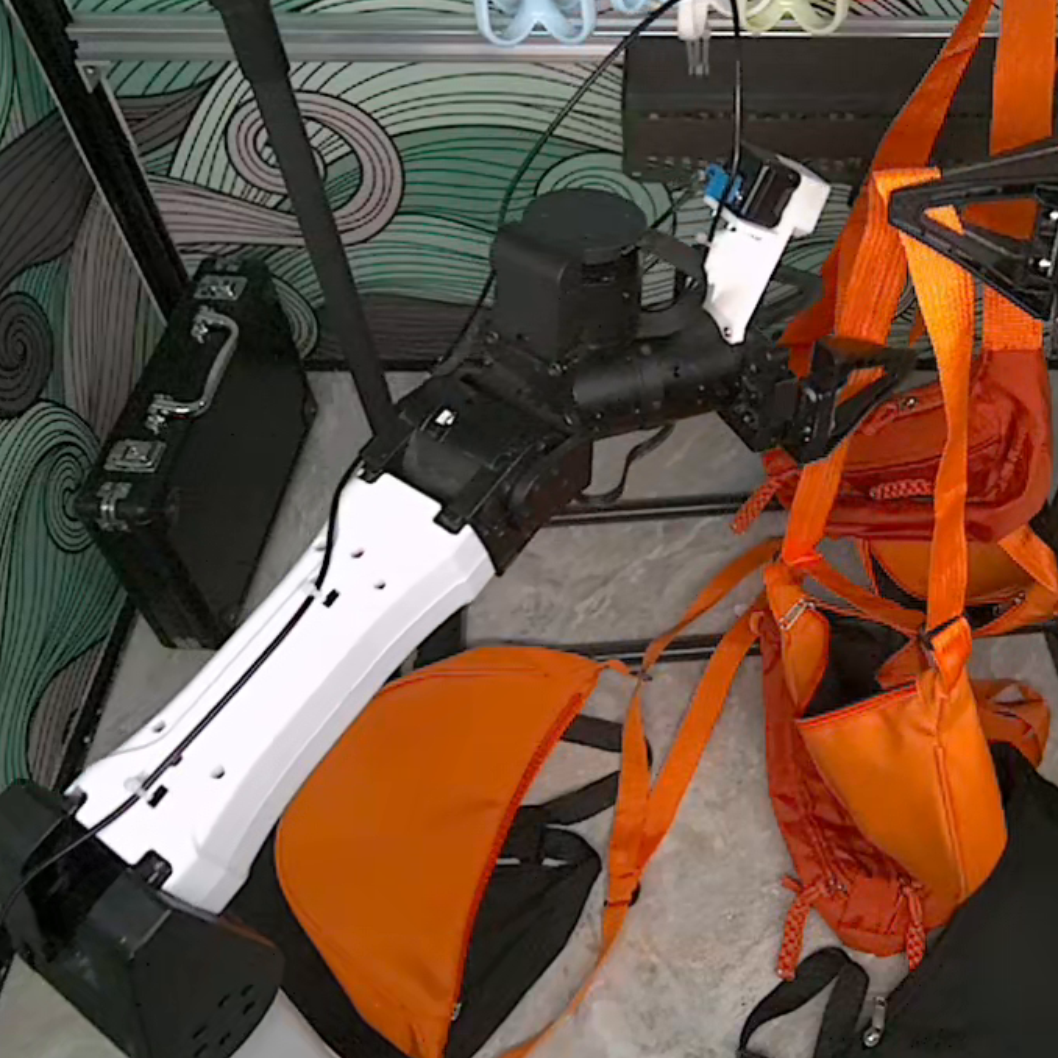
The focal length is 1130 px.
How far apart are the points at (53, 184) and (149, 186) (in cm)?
11.0
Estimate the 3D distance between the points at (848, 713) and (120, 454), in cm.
58.9
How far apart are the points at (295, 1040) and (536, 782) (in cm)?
36.2
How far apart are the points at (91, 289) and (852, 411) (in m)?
0.798
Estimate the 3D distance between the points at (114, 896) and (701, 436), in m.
0.347
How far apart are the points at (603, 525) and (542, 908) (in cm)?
36.8
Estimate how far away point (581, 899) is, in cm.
86.2
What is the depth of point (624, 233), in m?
0.510
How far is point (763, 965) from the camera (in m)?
0.839
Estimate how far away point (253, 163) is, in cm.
109.6
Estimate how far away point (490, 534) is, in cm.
50.3
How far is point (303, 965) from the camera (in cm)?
79.1
